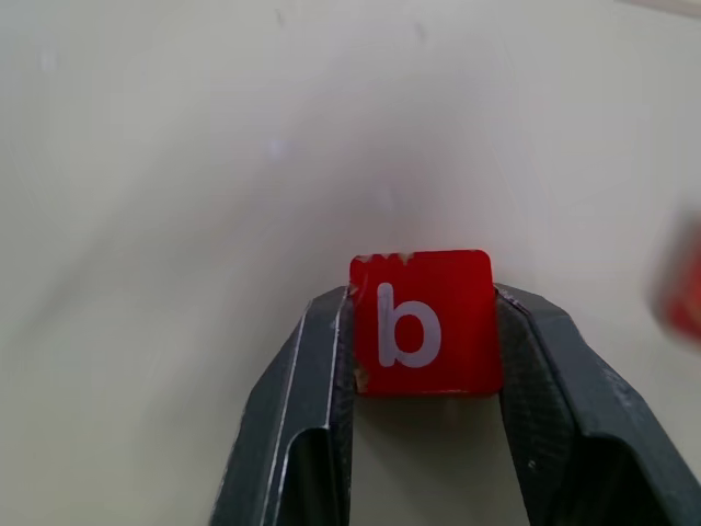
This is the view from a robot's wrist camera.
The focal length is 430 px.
The point at (543, 395) and the point at (62, 318): how much farther off is the second one (cm)? Digits only. -> 4.1
The point at (412, 261) and the point at (308, 139): how much farther off is the second one (cm)? Digits only. -> 3.0
The point at (559, 455) and the point at (661, 302): how much farther off is the second one (cm)? Digits only. -> 4.1
How far does the camera sit from the point at (324, 292) (cm)? Digits only. -> 10.5
Give the 3D distance separating the point at (559, 455) and the point at (62, 318). Use cm. Digits only. -> 11.3
